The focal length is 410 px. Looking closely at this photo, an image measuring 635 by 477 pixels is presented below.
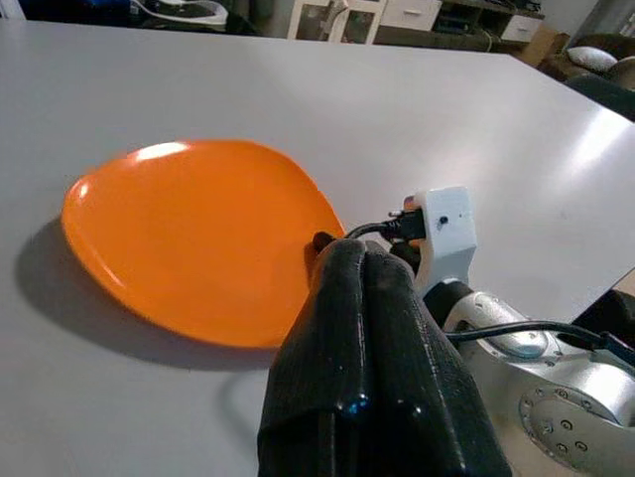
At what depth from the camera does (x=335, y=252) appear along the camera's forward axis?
9.0cm

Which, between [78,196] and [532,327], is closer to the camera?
[532,327]

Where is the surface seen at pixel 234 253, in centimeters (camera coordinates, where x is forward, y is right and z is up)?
(31.4, -6.8, -1.3)

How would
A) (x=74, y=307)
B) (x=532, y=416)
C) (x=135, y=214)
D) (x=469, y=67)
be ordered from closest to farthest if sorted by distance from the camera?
1. (x=532, y=416)
2. (x=74, y=307)
3. (x=135, y=214)
4. (x=469, y=67)

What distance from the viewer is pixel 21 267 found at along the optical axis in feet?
0.845

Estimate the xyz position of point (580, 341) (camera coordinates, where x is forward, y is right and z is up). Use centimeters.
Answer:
(22.9, 14.9, -6.0)

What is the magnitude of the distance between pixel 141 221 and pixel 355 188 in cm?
22.2

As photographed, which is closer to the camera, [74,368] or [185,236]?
[74,368]

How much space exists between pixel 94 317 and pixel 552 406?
263 mm

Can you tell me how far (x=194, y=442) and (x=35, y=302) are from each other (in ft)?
0.434

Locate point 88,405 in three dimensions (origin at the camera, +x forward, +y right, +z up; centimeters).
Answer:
(21.1, -12.3, -8.9)

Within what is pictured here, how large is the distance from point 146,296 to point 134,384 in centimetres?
5.9

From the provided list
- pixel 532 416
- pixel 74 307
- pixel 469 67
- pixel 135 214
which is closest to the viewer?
pixel 532 416

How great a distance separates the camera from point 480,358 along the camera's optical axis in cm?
22.9

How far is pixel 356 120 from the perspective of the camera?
575mm

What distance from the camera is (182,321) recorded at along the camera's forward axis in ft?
0.845

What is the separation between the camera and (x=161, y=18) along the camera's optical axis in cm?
69.2

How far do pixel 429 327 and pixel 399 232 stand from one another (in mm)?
212

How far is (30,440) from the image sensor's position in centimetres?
19.4

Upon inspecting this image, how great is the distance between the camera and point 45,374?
21.7 centimetres

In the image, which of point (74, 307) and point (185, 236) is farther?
point (185, 236)

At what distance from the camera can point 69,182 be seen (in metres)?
0.327

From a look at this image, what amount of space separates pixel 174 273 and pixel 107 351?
6.8cm
